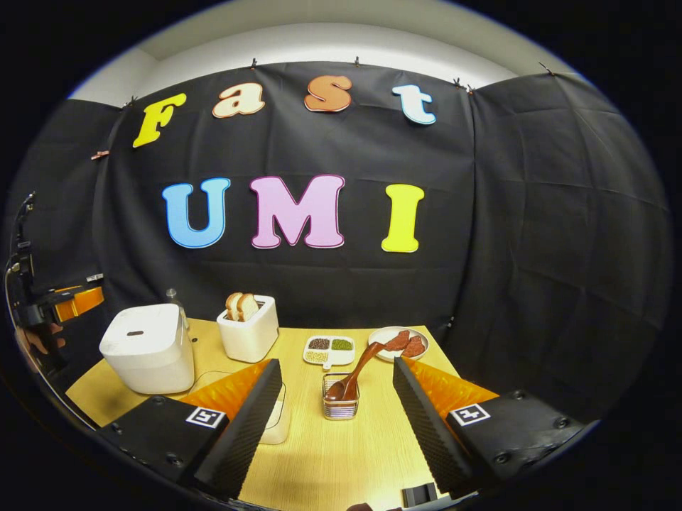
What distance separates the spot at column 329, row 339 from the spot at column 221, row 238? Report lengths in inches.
24.2
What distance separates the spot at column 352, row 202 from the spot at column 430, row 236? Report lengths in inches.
14.3
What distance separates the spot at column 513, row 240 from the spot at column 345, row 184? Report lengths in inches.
28.0
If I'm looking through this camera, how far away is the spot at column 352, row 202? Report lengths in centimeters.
85.5
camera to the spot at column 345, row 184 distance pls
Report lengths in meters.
0.841
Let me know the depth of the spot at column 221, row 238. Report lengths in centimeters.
84.1
